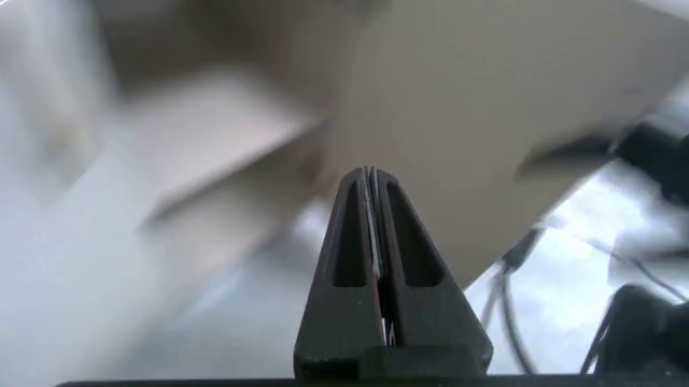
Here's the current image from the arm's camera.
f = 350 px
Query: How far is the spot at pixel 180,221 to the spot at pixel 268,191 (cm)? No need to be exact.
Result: Approximately 21 cm.
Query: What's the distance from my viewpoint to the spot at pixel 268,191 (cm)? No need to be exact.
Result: Approximately 85 cm.
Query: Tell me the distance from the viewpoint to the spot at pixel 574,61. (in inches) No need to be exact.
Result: Approximately 15 in.
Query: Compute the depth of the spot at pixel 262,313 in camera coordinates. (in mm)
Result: Approximately 825 mm.
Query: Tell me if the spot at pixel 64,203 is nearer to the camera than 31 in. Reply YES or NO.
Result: YES.
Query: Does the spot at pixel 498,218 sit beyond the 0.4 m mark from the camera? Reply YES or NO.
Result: YES.
